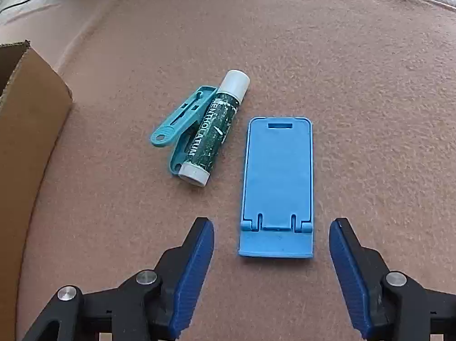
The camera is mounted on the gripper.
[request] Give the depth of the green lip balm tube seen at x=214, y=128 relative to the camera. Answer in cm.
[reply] approximately 14.7 cm
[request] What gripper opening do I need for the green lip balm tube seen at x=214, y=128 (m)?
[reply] approximately 0.015 m
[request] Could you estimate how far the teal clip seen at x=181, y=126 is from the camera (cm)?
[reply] approximately 13.8 cm
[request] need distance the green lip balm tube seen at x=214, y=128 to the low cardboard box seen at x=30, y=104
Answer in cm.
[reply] approximately 12.8 cm
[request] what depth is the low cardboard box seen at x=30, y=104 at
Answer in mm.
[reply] approximately 131 mm
